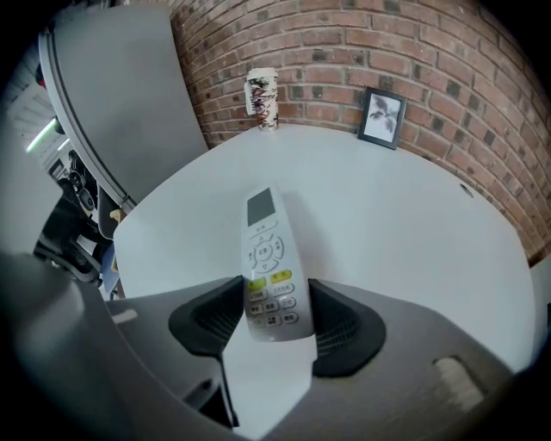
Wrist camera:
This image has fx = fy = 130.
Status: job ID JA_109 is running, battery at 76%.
i need the depth for the spot at (x=238, y=195)
Answer: 186 mm from the camera.
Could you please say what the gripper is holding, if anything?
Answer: The gripper is holding a white remote control.
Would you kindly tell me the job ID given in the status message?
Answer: JA_109
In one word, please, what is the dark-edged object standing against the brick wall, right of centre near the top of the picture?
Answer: Frame
If I'm looking through this camera, how far away is the remote control at pixel (x=268, y=258)?
Answer: Looks like 97 mm.
What's the range from the camera to the spot at (x=182, y=128)?
Answer: Roughly 469 mm.
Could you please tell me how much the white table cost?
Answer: Sorry, I can't tell.
